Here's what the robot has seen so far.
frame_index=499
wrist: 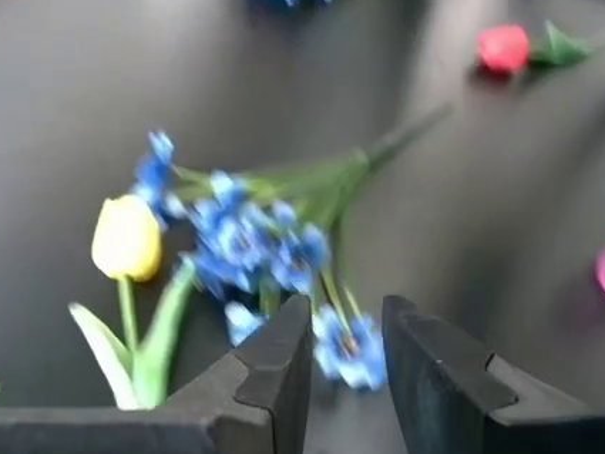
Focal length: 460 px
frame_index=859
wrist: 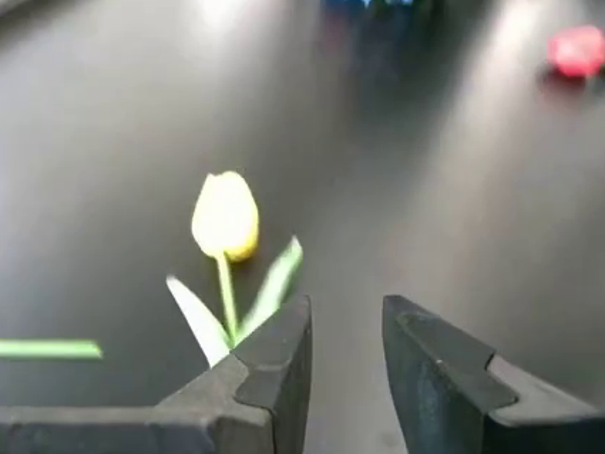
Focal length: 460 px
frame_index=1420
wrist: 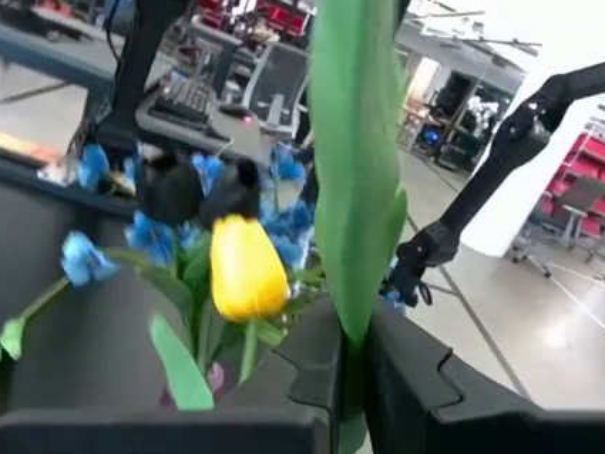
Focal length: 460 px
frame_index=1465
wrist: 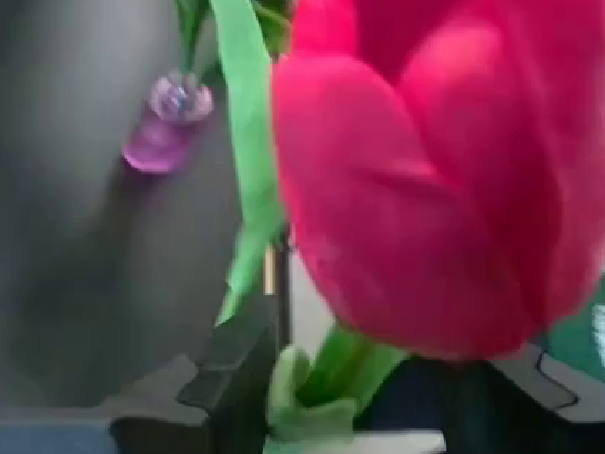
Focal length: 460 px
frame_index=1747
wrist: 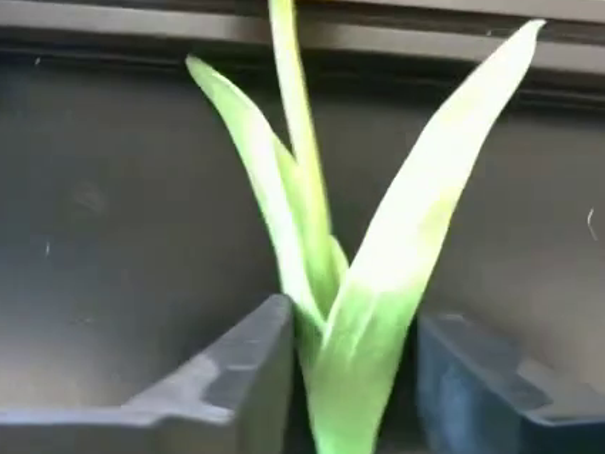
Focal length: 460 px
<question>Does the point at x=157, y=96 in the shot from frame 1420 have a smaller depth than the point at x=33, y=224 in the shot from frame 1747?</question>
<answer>no</answer>
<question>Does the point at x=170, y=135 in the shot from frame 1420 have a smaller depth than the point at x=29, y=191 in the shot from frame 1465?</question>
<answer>no</answer>
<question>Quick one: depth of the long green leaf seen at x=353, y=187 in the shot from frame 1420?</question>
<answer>roughly 3.1 in</answer>
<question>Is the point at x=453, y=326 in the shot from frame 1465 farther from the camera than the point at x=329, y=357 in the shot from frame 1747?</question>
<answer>no</answer>
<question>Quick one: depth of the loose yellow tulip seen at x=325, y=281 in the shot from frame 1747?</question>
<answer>roughly 4.1 in</answer>
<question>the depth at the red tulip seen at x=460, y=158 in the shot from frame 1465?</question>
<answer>roughly 2.3 in</answer>
